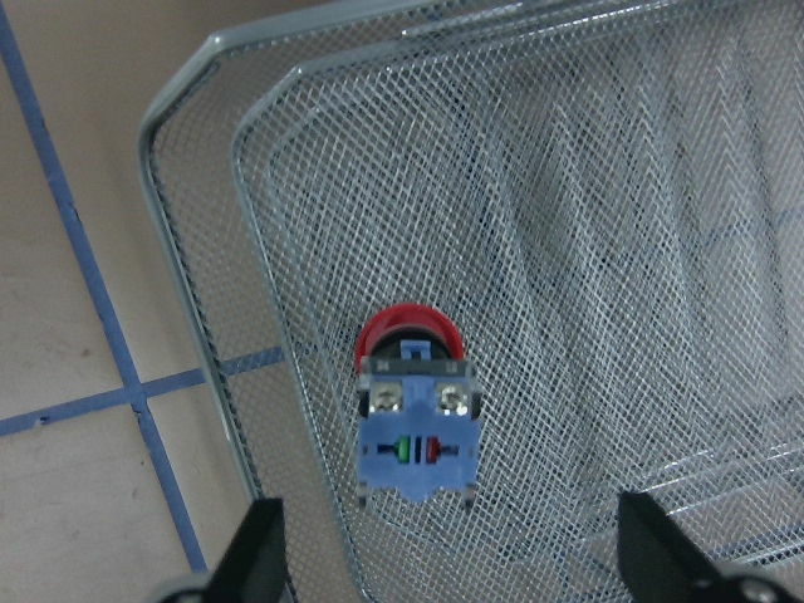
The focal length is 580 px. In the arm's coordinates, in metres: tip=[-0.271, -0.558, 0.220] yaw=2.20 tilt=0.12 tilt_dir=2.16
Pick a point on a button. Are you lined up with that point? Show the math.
Button: pixel (415, 421)
Going straight down, the gripper lands at: (418, 439)
Offset right in the picture ~ -0.001 m
Offset up in the picture ~ 0.007 m
Picture right, in the arm's axes = (cos(yaw), sin(yaw)) = (cos(2.20), sin(2.20)) = (-0.589, 0.808)
Picture up, in the arm's axes = (-sin(yaw), cos(yaw)) = (-0.808, -0.589)
Move = offset right * picture right + offset up * picture up = -0.001 * (-0.589, 0.808) + 0.007 * (-0.808, -0.589) = (-0.005, -0.005) m
Target = tip + move = (-0.271, -0.558) + (-0.005, -0.005) = (-0.276, -0.563) m
Length of the move = sqrt((-0.005)**2 + (-0.005)**2) = 0.007 m
Lined up (within 0.02 m)? 0.007 < 0.02, so yes
